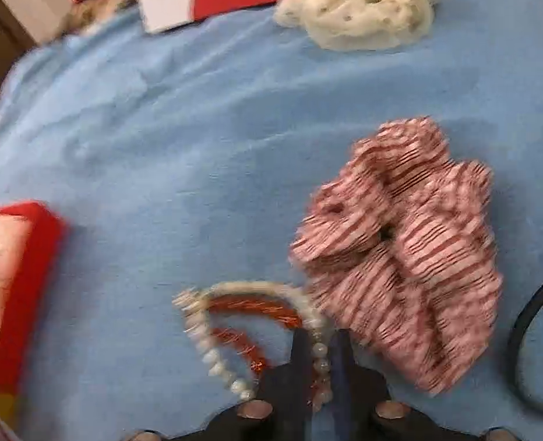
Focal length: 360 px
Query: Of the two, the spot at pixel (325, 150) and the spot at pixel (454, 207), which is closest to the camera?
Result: The spot at pixel (454, 207) is the nearer one.
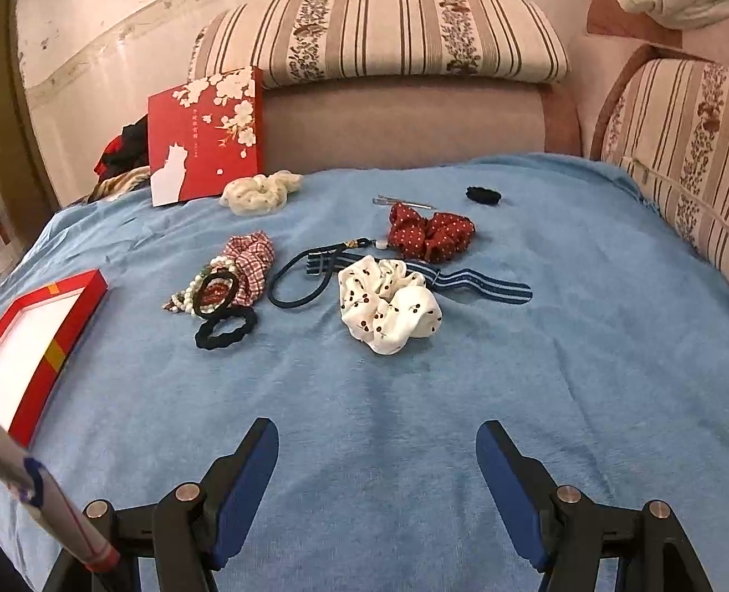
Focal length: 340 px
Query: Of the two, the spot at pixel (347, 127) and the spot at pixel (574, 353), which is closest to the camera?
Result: The spot at pixel (574, 353) is the nearer one.
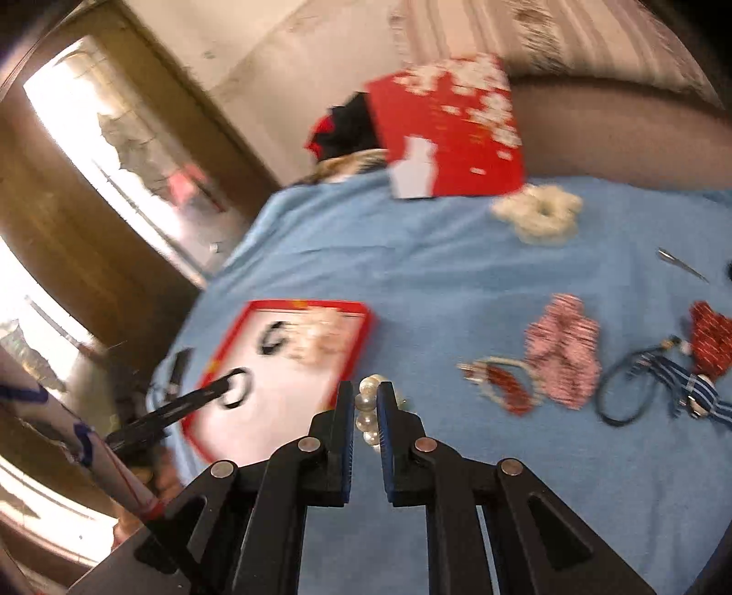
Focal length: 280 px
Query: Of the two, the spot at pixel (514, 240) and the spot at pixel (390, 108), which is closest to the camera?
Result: The spot at pixel (514, 240) is the nearer one.
